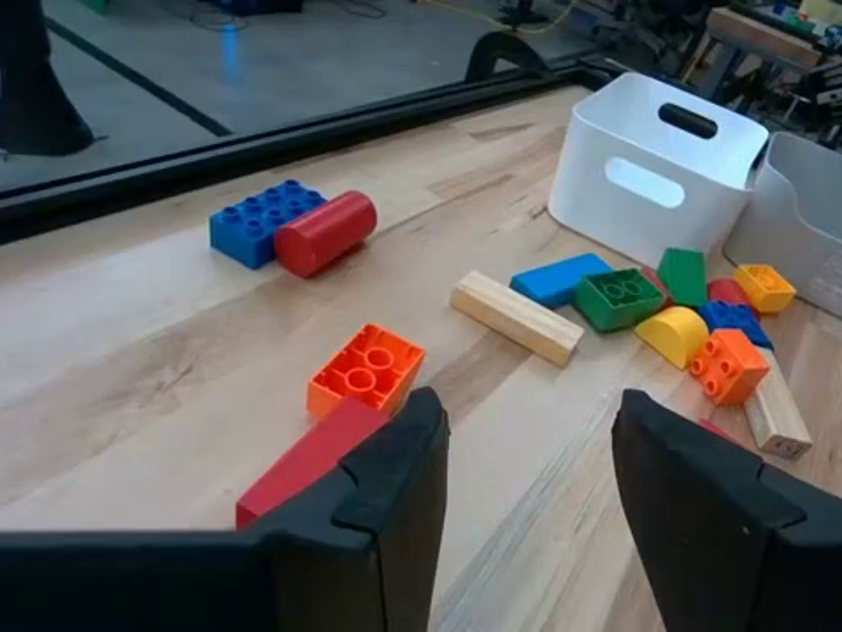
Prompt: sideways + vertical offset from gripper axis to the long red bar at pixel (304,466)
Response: 7.2 cm to the left, 6.3 cm down

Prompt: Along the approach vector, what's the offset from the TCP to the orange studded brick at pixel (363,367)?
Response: 13.8 cm

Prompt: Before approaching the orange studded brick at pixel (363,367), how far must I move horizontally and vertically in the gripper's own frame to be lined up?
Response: 6.1 cm to the left, 5.2 cm down

